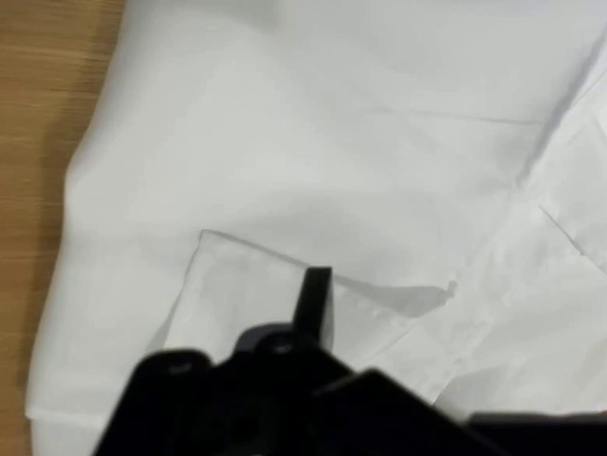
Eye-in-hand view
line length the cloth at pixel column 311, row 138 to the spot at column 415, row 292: 12.9 centimeters.
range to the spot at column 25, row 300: 40.3 centimeters.
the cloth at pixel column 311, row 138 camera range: 36.6 centimeters.
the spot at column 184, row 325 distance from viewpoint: 37.9 centimeters.
